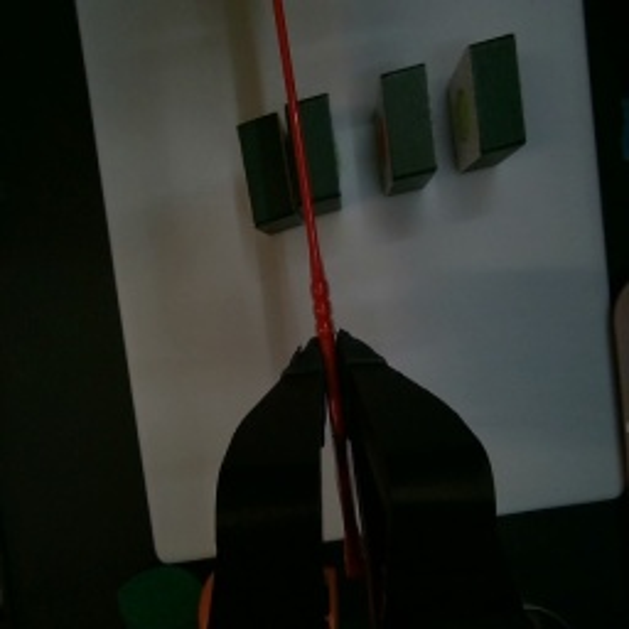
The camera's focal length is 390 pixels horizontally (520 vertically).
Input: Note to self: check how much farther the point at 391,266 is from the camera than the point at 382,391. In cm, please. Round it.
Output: 13 cm.
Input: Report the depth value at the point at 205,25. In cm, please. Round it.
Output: 22 cm.
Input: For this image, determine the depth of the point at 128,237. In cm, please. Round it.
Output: 24 cm.
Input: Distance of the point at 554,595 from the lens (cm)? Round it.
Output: 23 cm.
